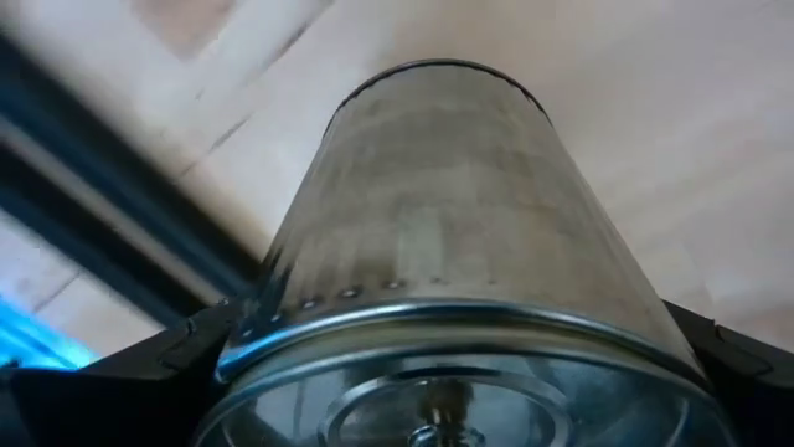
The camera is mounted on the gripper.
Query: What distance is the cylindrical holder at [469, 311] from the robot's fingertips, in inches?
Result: About 2.3 inches.
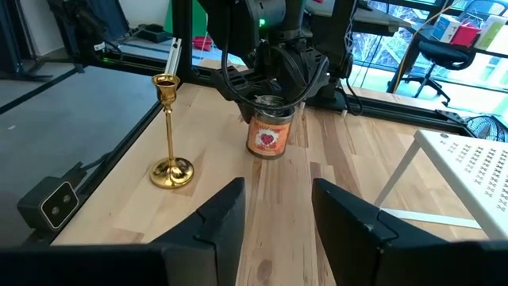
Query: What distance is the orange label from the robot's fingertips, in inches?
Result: About 13.0 inches.
